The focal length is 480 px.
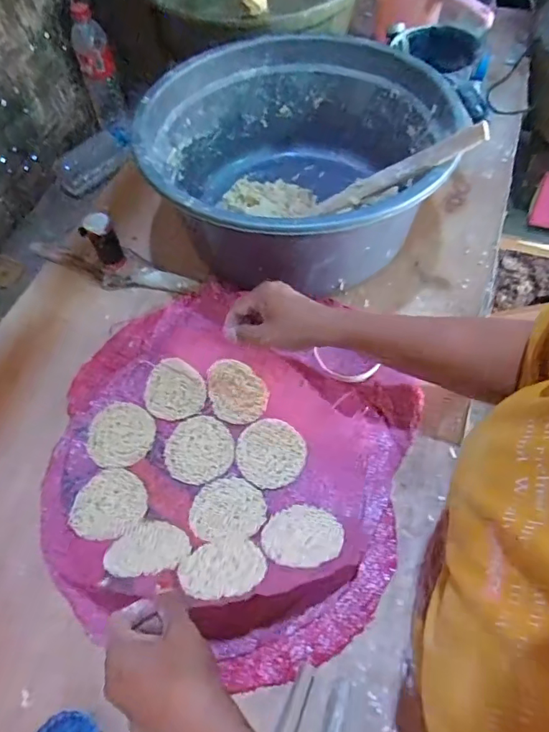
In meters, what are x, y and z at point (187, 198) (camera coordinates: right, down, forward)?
(-0.098, -0.189, 0.542)

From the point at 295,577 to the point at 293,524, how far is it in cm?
6.9

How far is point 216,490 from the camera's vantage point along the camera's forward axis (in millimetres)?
541

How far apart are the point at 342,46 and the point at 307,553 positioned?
711 millimetres

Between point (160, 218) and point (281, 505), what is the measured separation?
49.1 cm

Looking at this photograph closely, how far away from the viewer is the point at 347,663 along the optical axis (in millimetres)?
456

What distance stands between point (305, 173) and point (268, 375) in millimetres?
447

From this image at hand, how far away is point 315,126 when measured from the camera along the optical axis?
2.670 feet

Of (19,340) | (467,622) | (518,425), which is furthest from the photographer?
(19,340)

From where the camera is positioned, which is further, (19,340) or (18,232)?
(18,232)

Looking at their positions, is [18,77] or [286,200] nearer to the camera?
[286,200]

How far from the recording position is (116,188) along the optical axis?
3.313 ft

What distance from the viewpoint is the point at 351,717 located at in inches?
17.07

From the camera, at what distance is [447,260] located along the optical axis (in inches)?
27.90

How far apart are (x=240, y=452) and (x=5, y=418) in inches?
12.73

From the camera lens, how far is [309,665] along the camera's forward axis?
1.500ft

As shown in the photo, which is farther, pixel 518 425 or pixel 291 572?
pixel 291 572

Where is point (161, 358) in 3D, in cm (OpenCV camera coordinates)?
(-14.7, -1.0, 62.8)

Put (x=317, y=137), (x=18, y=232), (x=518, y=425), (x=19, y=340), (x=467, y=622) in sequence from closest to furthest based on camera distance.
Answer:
(x=467, y=622)
(x=518, y=425)
(x=19, y=340)
(x=317, y=137)
(x=18, y=232)

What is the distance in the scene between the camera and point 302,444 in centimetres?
54.3

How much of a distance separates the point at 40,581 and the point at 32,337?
1.087 ft

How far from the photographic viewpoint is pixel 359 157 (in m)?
0.808

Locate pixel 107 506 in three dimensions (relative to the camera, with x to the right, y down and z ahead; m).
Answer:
(-0.184, 0.156, 0.532)
